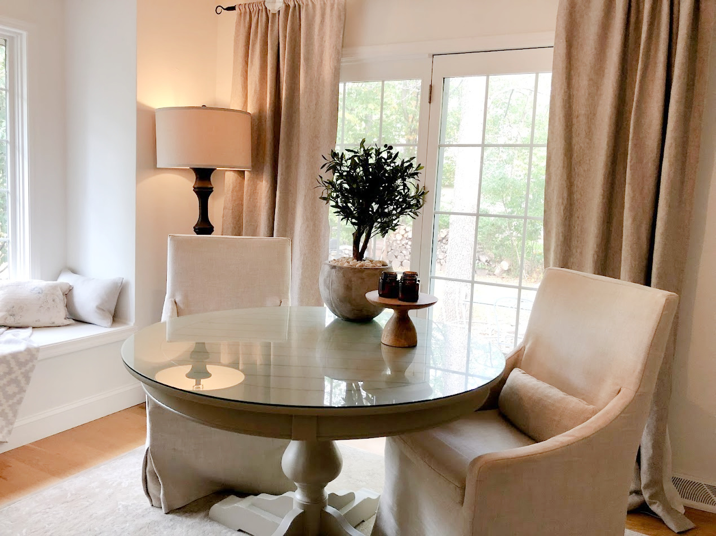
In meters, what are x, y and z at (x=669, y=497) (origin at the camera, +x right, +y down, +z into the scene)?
(1.28, 0.95, 2.49)

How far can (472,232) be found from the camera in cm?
310

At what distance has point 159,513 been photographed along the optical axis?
2301 mm

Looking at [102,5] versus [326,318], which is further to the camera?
[102,5]

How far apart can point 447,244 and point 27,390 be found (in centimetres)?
218

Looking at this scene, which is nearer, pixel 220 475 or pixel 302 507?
pixel 302 507

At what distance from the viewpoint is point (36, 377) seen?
2.92m

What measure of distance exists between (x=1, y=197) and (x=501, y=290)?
9.09ft

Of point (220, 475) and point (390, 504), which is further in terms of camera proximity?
point (220, 475)

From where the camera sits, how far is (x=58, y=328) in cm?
323

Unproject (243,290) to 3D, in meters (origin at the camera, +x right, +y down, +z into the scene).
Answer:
(-0.53, 0.10, 2.79)

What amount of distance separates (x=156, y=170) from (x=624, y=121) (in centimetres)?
243

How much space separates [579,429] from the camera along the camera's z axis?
155 cm

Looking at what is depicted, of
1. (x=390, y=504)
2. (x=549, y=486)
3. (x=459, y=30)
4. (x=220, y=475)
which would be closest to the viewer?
(x=549, y=486)

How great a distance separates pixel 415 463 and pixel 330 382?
468 mm

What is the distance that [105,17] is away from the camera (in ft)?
11.0

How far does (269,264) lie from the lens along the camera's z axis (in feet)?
9.26

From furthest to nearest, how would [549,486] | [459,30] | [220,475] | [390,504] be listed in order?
[459,30] → [220,475] → [390,504] → [549,486]

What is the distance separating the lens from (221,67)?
3.74 meters

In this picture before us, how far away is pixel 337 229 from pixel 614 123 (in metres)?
1.58

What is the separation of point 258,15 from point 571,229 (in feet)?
7.01

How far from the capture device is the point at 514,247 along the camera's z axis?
9.80 feet

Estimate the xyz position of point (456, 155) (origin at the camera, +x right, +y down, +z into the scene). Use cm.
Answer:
(50, -58, 311)
